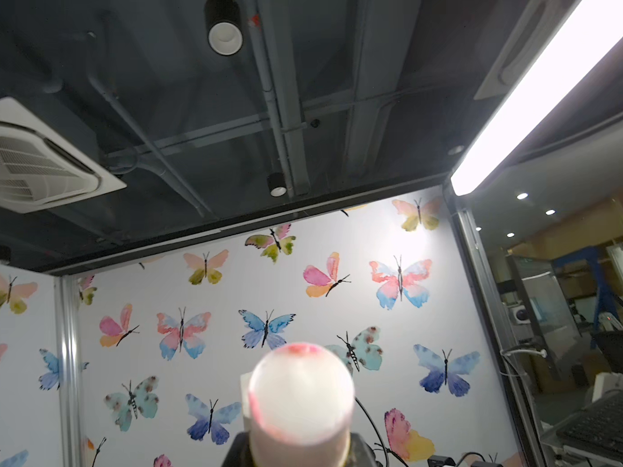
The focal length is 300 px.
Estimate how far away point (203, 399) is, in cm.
71.1
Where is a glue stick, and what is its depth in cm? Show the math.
Position in the image: (301, 384)
Opposite edges: (249, 440), (349, 440)
Size in pixels = 349 − 249 = 100 px
Actual size ≈ 2.2 cm
Depth = focal length × actual size / size in pixels = 300 × 2.2 / 100 = 6.6 cm
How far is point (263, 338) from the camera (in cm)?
72.2
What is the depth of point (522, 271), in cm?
55.8
